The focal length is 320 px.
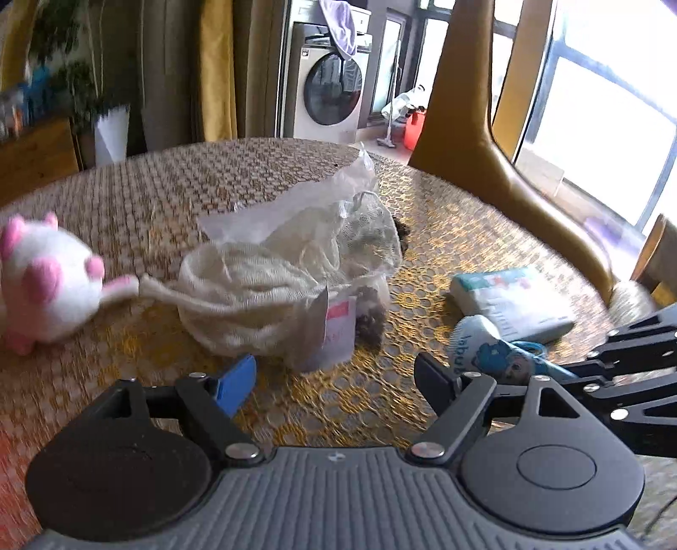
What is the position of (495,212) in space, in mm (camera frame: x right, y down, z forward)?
(247, -106, 437)

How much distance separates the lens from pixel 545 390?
79mm

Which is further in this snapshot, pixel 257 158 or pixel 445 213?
pixel 257 158

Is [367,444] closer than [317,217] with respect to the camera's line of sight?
Yes

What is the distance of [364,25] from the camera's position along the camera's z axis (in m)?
1.508

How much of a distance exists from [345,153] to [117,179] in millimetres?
387

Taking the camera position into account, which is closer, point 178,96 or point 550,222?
point 550,222

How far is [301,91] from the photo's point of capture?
1487 mm

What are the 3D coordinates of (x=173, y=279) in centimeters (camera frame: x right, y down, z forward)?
(-14.5, -0.2, 25.9)

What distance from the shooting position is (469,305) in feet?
0.850

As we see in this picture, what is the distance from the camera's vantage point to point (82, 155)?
110.1cm

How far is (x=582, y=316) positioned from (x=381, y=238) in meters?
0.260

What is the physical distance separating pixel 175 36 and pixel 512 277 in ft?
5.365

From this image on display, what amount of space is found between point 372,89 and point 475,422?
242.3 cm

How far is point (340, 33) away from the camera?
1.367m

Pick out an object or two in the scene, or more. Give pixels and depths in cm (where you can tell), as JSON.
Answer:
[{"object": "clear plastic bag", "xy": [338, 190]}, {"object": "white mesh cloth", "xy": [262, 287]}, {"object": "patterned tablecloth", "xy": [169, 186], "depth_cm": 38.3}, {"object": "pink-and-white plush toy", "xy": [46, 279]}]

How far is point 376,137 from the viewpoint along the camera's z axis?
7.595 feet

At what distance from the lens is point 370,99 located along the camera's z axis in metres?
2.044
